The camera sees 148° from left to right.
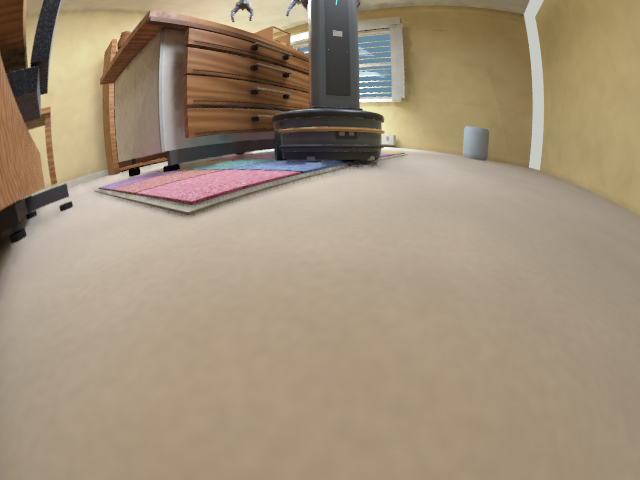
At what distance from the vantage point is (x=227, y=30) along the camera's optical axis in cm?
102.3

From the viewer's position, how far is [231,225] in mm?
383

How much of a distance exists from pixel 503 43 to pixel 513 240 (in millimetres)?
4412

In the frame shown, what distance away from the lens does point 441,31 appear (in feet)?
8.720

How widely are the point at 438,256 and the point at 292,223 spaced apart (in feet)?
0.724

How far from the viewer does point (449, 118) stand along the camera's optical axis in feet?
10.619

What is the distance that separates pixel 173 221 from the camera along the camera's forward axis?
0.415 metres

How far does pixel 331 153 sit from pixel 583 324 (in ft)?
3.348

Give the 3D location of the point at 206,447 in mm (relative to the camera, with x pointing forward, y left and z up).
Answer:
(85, 57, -105)

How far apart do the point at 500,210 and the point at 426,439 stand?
55.4cm

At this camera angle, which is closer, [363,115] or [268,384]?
[268,384]

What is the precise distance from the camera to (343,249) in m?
0.297

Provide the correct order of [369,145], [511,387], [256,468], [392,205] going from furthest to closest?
1. [369,145]
2. [392,205]
3. [511,387]
4. [256,468]

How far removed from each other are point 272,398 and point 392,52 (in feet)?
14.710

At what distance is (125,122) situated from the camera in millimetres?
1255

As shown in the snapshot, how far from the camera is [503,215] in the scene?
434 mm

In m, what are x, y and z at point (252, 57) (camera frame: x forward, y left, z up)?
(1.229, 0.425, 1.148)

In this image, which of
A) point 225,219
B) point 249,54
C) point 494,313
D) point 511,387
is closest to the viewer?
point 511,387

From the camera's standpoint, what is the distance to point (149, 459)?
0.069 m

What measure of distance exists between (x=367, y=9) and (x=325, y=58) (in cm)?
395.8

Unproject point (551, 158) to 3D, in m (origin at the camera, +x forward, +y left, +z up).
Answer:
(2.256, -3.230, 1.137)

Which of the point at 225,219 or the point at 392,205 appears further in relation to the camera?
the point at 392,205

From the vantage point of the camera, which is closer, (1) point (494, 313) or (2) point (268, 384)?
(2) point (268, 384)
